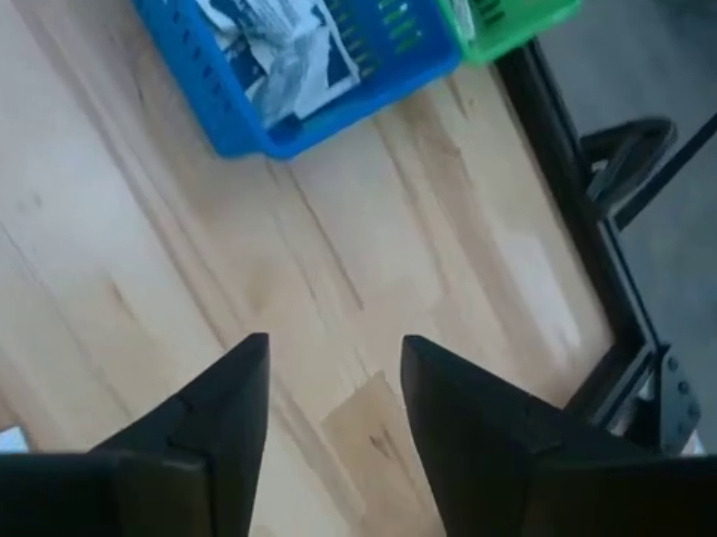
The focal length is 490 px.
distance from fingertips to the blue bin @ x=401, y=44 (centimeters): 17.3
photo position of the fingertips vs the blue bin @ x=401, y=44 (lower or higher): lower
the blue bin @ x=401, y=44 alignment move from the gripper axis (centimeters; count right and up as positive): 3.9, 7.6
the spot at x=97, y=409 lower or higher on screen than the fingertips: lower
